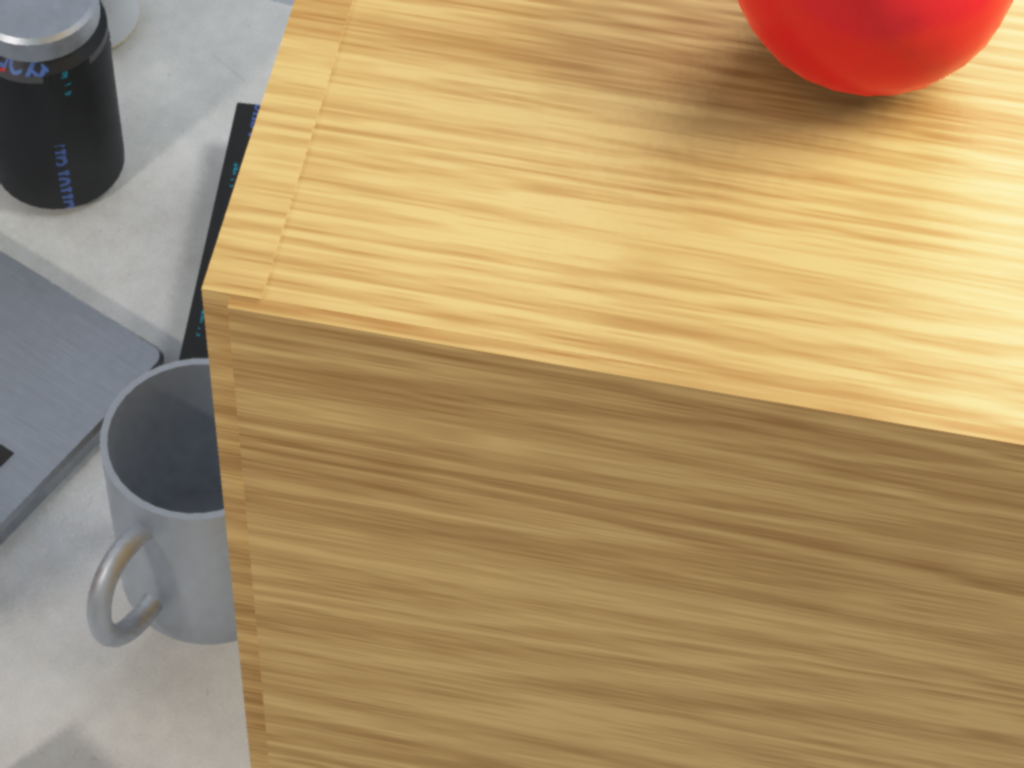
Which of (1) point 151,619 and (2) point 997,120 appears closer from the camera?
(2) point 997,120

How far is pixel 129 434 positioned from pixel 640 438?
1.850ft

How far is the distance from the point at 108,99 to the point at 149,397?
0.19 m

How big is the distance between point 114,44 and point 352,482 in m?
0.75

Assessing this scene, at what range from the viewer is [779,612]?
26.85 inches

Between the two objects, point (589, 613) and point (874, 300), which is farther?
point (589, 613)

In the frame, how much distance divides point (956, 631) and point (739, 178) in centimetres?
12.3

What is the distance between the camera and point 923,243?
638 mm

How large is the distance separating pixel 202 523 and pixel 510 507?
46.3 cm

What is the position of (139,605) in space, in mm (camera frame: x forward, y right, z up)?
(1169, -156, -93)

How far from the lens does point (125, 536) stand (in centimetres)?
111.8

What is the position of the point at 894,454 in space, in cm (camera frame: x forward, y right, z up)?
(61.9, 8.5, -1.6)

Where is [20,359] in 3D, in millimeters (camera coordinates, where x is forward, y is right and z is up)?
(1259, -222, 11)

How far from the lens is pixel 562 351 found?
0.62 metres

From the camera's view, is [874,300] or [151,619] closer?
[874,300]

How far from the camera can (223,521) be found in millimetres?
1114

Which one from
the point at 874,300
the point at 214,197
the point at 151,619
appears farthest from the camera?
the point at 214,197

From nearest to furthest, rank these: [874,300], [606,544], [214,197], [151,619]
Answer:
[874,300], [606,544], [151,619], [214,197]

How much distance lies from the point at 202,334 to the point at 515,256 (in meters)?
0.62

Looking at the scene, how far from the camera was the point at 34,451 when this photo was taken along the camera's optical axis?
123.1 centimetres

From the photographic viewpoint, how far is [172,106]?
53.69 inches

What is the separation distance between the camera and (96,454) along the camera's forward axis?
124.5cm

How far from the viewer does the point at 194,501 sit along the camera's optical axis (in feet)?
4.03
